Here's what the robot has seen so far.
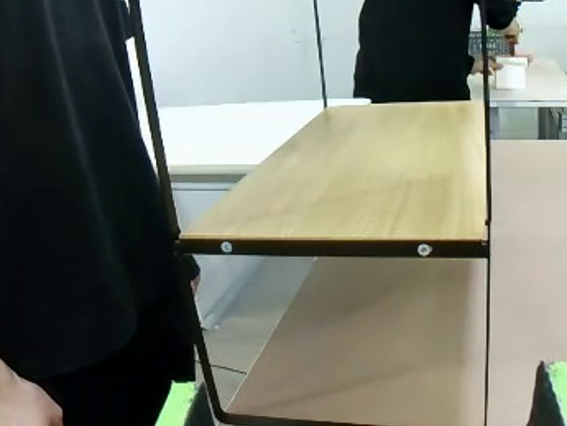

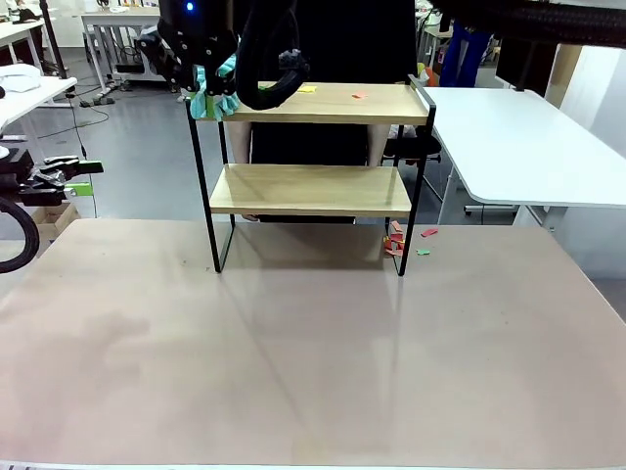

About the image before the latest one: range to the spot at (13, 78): 50.3 centimetres
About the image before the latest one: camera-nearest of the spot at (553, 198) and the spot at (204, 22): the spot at (553, 198)
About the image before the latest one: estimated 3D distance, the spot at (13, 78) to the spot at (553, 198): 69.0 centimetres
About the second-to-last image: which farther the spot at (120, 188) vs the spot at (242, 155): the spot at (242, 155)
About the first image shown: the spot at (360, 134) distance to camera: 58.2 centimetres
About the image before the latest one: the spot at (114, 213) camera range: 63.9 centimetres
